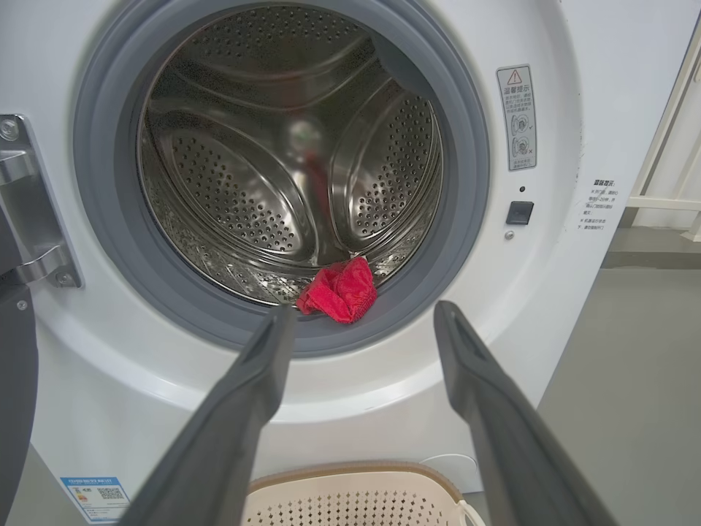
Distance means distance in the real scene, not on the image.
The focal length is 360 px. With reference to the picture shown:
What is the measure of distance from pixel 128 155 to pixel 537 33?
1.127 ft

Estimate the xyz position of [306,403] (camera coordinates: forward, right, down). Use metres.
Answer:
(0.423, -0.052, 0.171)

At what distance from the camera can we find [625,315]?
1066mm

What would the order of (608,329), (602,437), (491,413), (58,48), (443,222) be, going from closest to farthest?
1. (491,413)
2. (58,48)
3. (443,222)
4. (602,437)
5. (608,329)

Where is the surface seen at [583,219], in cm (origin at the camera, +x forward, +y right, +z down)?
(32.8, 22.3, -4.1)

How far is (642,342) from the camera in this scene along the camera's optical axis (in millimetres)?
955

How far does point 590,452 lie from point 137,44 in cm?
88.9

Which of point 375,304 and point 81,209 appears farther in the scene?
point 375,304

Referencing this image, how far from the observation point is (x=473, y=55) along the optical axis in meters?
0.277

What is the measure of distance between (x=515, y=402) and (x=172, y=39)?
309 millimetres

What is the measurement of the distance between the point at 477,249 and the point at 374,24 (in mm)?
217

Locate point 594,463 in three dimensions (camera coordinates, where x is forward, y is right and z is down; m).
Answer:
(0.615, 0.460, 0.377)

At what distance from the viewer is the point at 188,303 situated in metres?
0.357

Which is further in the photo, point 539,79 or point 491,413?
point 539,79

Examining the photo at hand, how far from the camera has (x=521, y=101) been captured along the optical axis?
294 mm

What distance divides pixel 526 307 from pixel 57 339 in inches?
18.37

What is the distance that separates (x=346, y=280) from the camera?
1.384ft

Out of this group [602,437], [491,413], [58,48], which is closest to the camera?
[491,413]

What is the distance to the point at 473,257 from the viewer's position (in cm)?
36.1

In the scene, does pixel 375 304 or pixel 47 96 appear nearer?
pixel 47 96

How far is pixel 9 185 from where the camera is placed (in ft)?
0.868

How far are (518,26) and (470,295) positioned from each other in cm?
24.4

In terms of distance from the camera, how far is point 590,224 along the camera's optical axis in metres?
0.332
